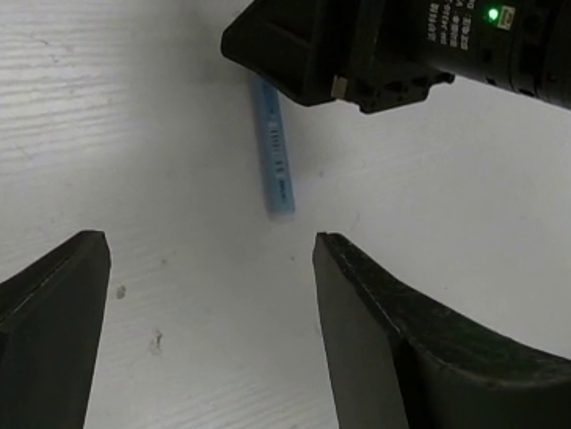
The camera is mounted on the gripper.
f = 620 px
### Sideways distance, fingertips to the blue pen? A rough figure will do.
30 millimetres right.

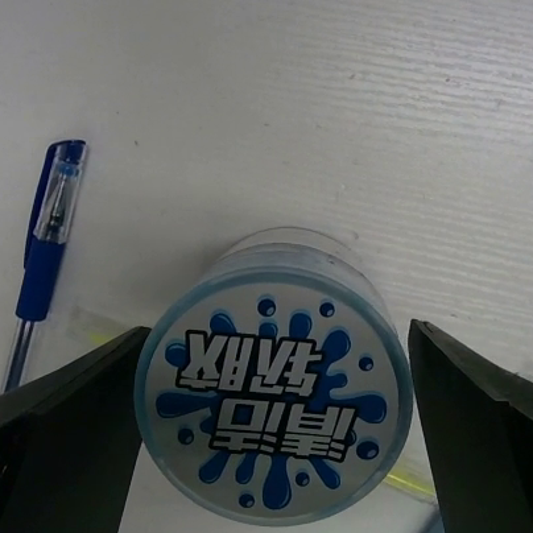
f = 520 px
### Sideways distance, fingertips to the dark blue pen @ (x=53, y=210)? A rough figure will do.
78 millimetres left.

